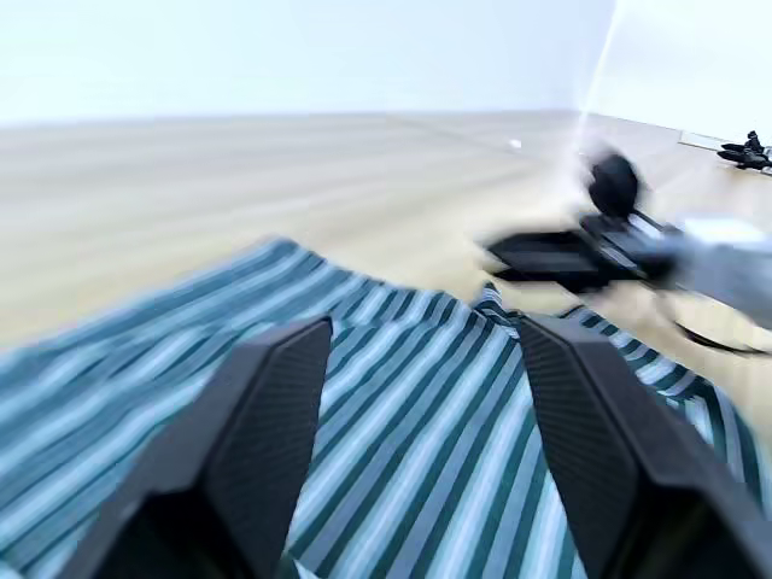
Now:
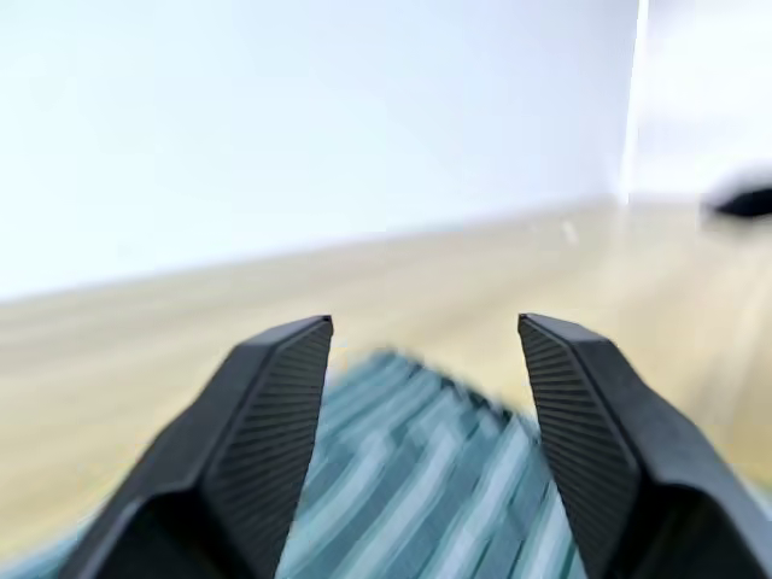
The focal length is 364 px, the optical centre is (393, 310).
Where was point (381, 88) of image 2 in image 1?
out of view
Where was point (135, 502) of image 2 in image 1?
on the gripper
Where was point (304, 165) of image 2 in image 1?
out of view
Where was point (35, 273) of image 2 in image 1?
out of view
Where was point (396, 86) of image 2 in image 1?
out of view
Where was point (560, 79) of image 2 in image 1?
out of view
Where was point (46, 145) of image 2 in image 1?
out of view
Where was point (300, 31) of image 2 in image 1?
out of view
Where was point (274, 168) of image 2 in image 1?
out of view
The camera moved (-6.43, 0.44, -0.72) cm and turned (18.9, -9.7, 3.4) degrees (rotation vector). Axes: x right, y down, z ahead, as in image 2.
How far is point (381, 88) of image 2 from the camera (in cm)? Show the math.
Match in image 1: out of view, so can't triangulate
Depth ≈ 67.9 cm
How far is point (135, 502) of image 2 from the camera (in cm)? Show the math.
Match in image 1: it moves with the camera, so can't triangulate
Depth ≈ 4.6 cm
